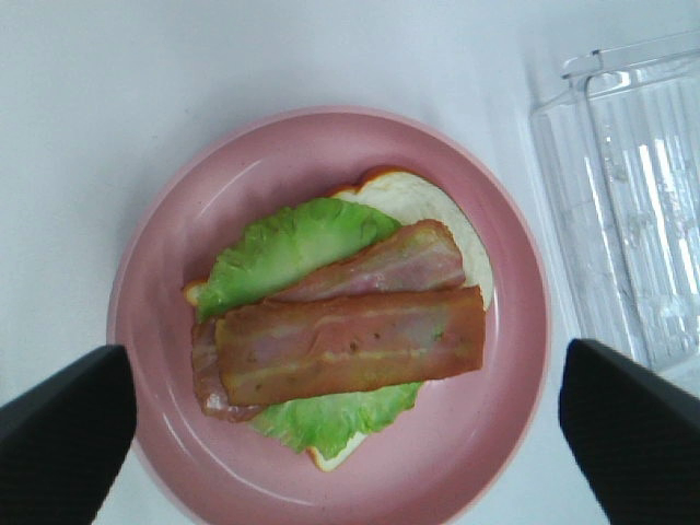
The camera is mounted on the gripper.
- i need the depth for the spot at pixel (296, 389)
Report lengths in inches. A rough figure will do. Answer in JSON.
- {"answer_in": 9}
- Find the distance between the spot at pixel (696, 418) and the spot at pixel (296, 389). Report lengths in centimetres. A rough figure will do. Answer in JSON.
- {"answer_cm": 18}
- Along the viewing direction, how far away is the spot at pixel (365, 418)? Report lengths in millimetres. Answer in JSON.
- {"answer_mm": 252}
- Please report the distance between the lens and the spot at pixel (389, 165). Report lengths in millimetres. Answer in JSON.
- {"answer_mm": 268}
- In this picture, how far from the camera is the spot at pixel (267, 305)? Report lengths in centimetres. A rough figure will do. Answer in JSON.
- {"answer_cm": 23}
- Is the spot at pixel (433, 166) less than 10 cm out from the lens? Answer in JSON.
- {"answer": false}
